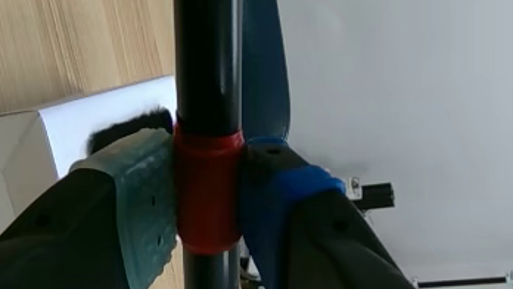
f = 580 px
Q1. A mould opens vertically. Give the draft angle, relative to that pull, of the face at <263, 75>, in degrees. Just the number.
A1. 44

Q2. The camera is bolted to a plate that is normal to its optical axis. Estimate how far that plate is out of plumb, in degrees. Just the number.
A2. 20

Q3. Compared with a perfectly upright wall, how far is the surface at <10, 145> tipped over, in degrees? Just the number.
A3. 0

